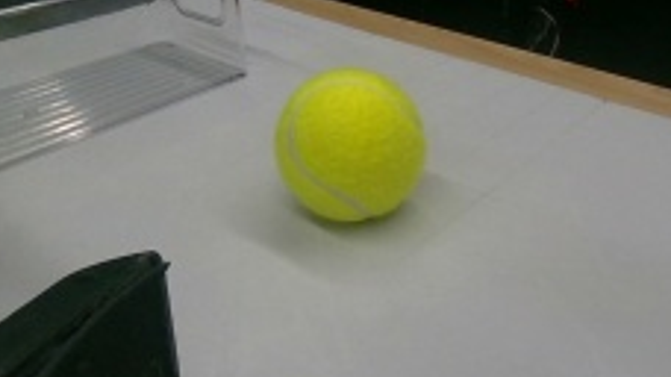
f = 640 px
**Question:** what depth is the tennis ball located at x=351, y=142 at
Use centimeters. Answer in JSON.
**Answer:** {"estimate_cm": 25.4}

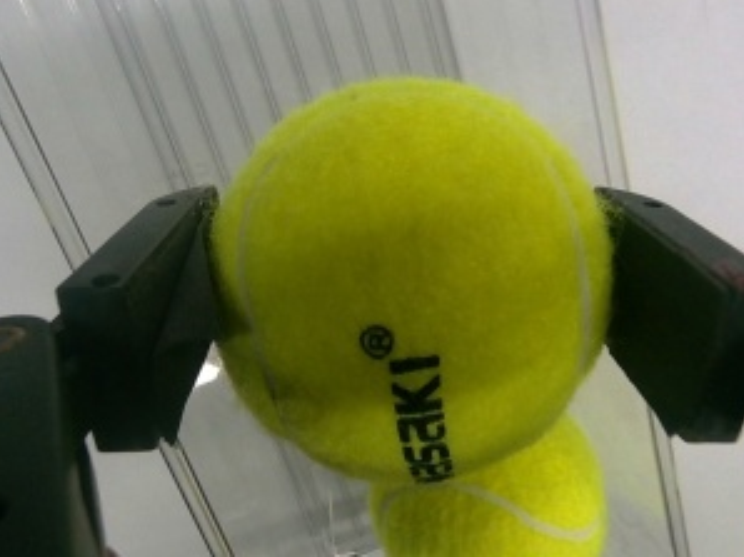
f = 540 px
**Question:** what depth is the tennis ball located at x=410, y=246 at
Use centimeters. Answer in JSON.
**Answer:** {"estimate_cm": 7.2}

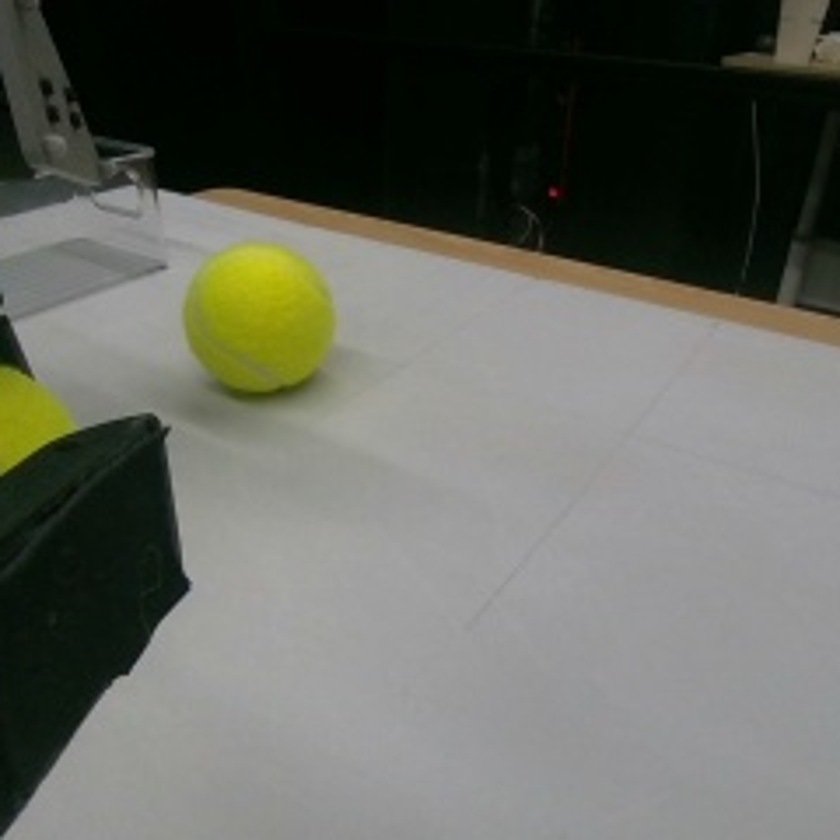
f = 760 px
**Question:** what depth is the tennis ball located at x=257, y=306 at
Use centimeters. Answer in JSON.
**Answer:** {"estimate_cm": 31.5}

